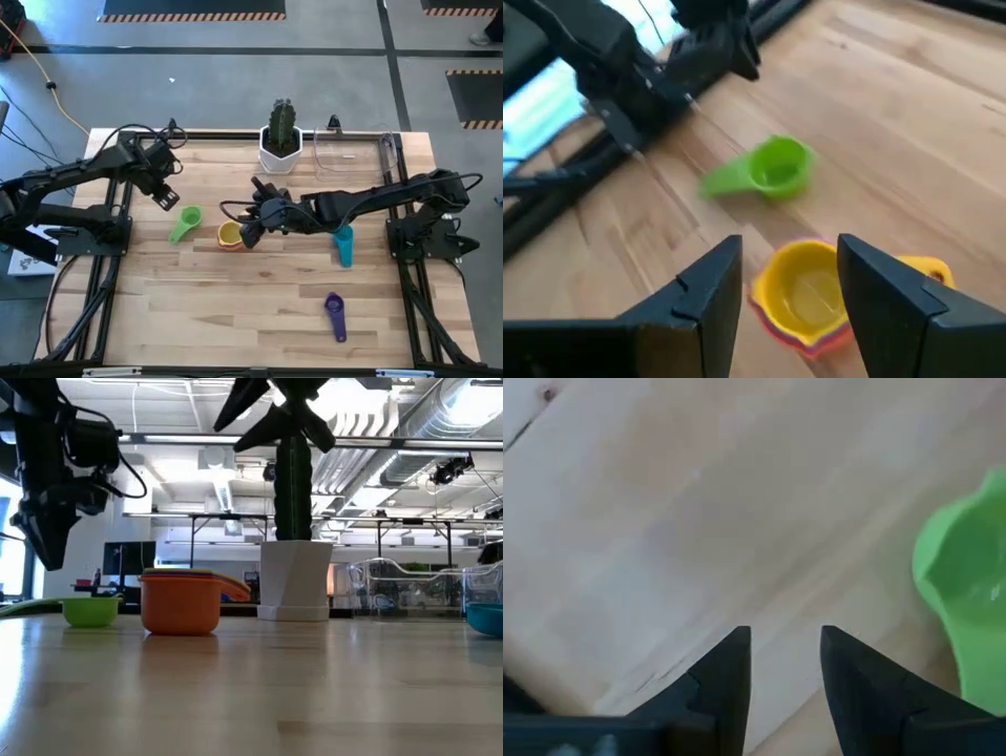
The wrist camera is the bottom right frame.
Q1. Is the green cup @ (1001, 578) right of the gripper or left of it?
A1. right

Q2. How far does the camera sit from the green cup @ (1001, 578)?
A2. 17.5 cm

